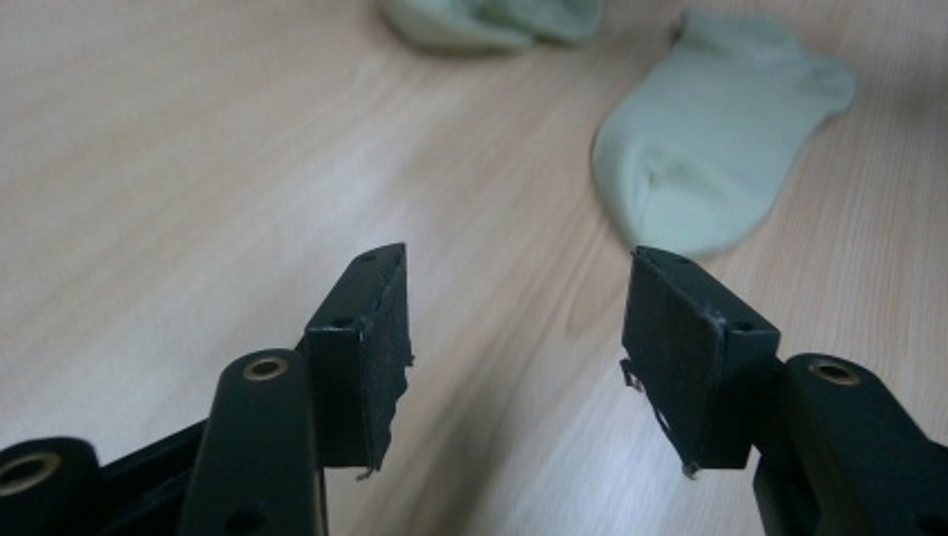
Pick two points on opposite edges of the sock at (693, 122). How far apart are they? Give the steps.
Physical size ≈ 7.6 cm
Edges: (643, 85), (779, 187)
Apparent size = sqrt((779 - 643)^2 + (187 - 85)^2) = 170 px
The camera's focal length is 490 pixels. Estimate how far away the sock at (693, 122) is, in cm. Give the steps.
Depth = focal length * physical size / apparent size = 490 * 7.6 / 170 = 21.9 cm
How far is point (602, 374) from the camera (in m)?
0.149
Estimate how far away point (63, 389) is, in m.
0.122
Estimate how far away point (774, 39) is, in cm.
27.0
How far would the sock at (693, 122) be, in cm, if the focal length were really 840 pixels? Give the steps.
Depth = focal length * physical size / apparent size = 840 * 7.6 / 170 = 37.6 cm
